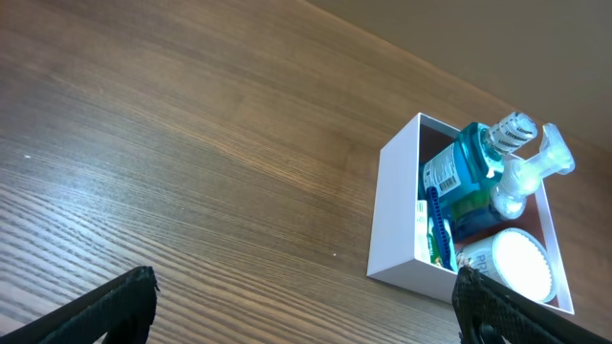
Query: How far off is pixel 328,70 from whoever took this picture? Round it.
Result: 20 in
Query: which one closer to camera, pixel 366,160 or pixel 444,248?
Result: pixel 444,248
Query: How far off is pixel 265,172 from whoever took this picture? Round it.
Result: 15 in
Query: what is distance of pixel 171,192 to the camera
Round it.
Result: 13 in
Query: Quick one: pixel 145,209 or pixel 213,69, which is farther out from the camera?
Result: pixel 213,69
